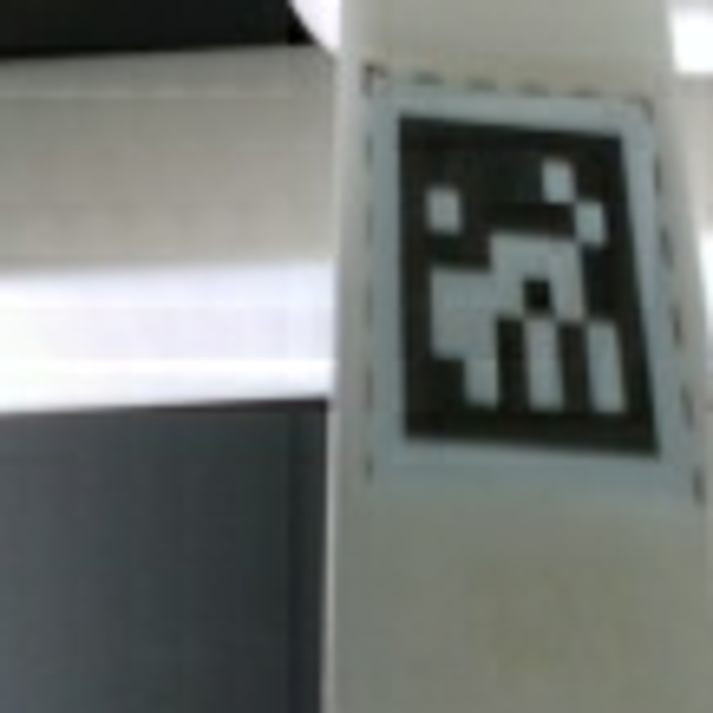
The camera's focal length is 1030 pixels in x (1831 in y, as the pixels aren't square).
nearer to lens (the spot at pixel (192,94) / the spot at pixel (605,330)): the spot at pixel (605,330)
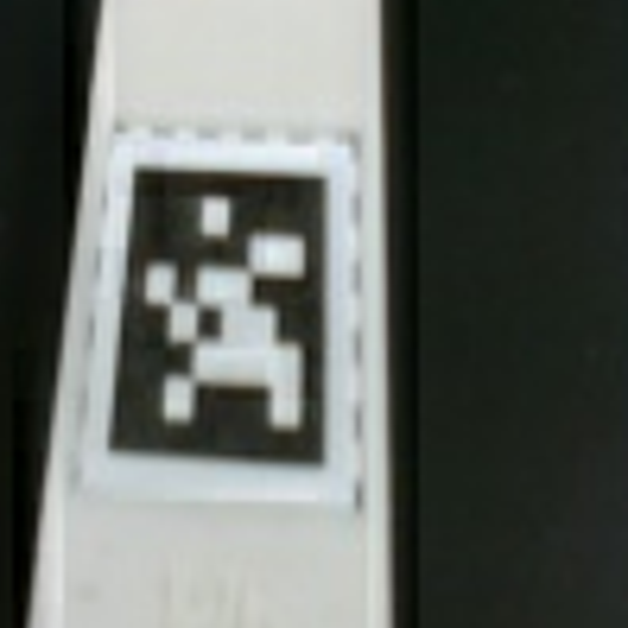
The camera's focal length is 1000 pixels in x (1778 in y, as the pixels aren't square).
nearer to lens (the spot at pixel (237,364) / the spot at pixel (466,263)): the spot at pixel (237,364)
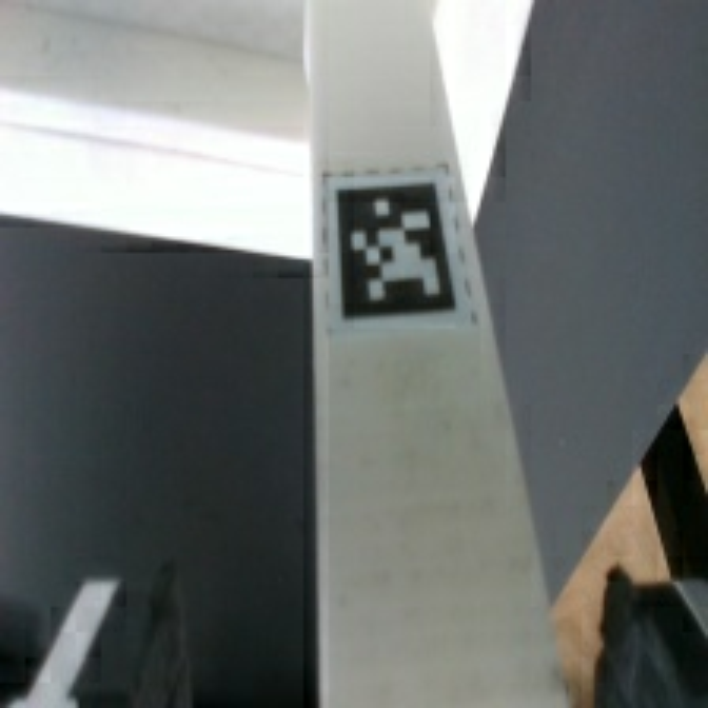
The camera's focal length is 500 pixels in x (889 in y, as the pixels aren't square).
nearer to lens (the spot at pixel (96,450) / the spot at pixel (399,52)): the spot at pixel (399,52)
